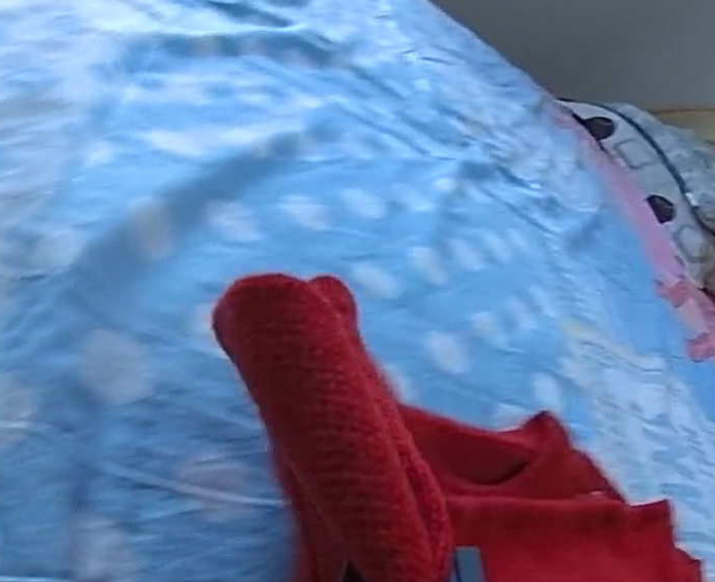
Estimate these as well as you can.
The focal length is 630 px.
Operator: Which is nearer in depth, the point at x=99, y=219 or the point at x=587, y=343?
Robot: point at x=99, y=219
Operator: Tell me if the point at x=650, y=553 is beyond 40 centimetres from the camera.
Robot: no
Operator: how far away is the point at x=182, y=313 from the camera in this shot
[centimetres] Just the number.
Robot: 24.8
Operator: In terms of distance to the camera, which is greater: the point at x=201, y=124 or the point at x=62, y=243?
Robot: point at x=201, y=124
